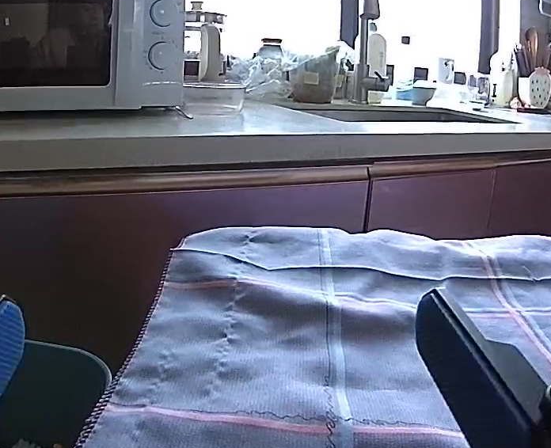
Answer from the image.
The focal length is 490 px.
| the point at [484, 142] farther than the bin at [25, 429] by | 51 centimeters. |
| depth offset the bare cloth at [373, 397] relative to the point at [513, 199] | -71 centimeters. |
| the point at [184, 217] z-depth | 66 centimeters. |
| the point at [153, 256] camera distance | 66 centimeters. |
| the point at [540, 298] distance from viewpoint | 40 centimeters. |
